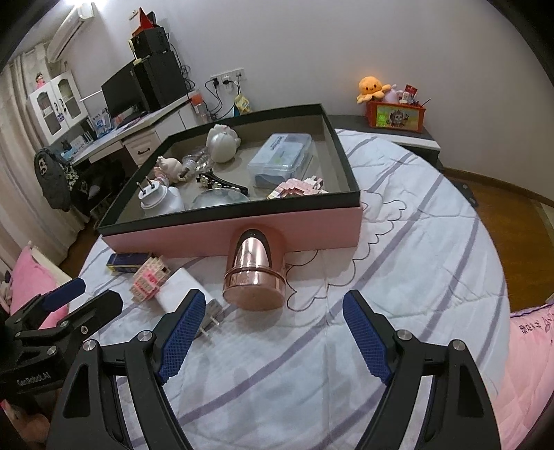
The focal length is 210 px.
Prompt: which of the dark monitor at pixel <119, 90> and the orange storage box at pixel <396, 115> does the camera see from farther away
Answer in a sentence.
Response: For the dark monitor at pixel <119, 90> versus the orange storage box at pixel <396, 115>, the deeper object is the dark monitor.

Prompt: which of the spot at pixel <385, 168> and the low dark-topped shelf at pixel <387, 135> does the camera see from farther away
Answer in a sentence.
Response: For the spot at pixel <385, 168> versus the low dark-topped shelf at pixel <387, 135>, the deeper object is the low dark-topped shelf at pixel <387, 135>.

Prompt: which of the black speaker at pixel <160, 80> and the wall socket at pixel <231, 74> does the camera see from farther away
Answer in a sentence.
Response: For the black speaker at pixel <160, 80> versus the wall socket at pixel <231, 74>, the deeper object is the wall socket.

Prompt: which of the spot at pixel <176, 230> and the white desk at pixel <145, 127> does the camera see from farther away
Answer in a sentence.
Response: For the spot at pixel <176, 230> versus the white desk at pixel <145, 127>, the deeper object is the white desk at pixel <145, 127>.

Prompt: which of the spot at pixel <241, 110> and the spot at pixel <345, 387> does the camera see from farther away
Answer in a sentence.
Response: For the spot at pixel <241, 110> versus the spot at pixel <345, 387>, the deeper object is the spot at pixel <241, 110>.

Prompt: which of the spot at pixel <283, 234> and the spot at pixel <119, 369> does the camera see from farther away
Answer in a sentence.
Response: For the spot at pixel <283, 234> versus the spot at pixel <119, 369>, the deeper object is the spot at pixel <283, 234>.

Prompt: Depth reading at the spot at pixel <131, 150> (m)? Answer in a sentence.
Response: The camera sees the spot at pixel <131, 150> at a depth of 1.019 m.

